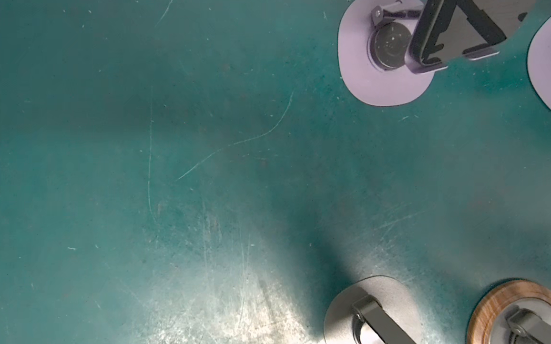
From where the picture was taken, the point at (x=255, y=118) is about 9.8 inches away.
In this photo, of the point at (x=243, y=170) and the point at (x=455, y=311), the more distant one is the point at (x=455, y=311).
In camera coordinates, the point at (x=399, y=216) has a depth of 10.9 inches.
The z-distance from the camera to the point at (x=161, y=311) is 8.9 inches.
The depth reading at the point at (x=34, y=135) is 8.1 inches.
